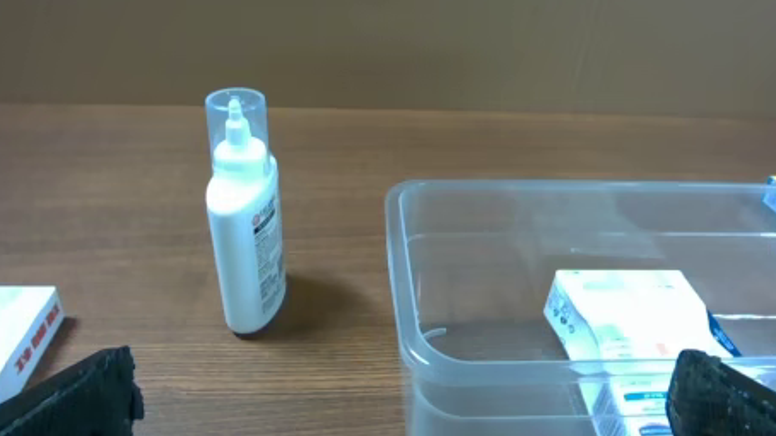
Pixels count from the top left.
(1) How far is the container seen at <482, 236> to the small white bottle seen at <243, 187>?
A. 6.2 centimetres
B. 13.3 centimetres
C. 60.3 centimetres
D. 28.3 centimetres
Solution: B
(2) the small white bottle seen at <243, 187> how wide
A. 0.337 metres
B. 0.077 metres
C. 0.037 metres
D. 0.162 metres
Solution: C
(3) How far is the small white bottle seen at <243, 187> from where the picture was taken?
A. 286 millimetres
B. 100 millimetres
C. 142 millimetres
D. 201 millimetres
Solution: A
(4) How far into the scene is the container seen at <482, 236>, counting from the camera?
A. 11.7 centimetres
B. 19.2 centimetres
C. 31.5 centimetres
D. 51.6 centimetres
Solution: C
